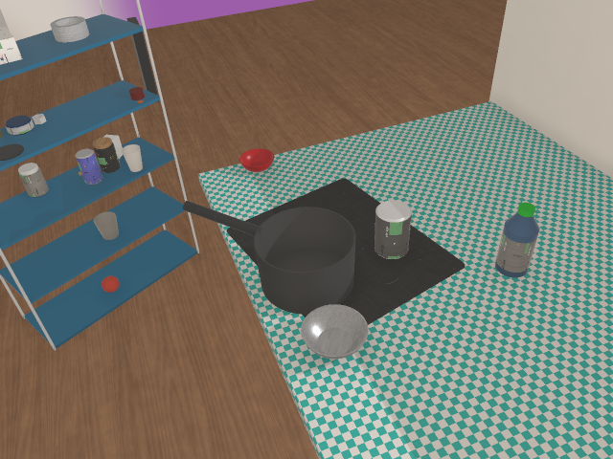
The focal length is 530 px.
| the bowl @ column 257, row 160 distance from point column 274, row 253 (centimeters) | 41.3 |
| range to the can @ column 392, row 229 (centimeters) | 108.7 |
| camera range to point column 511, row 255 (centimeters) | 105.2 |
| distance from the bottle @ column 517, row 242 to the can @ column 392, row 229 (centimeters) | 24.2 |
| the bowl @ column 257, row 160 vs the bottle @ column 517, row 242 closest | bottle |
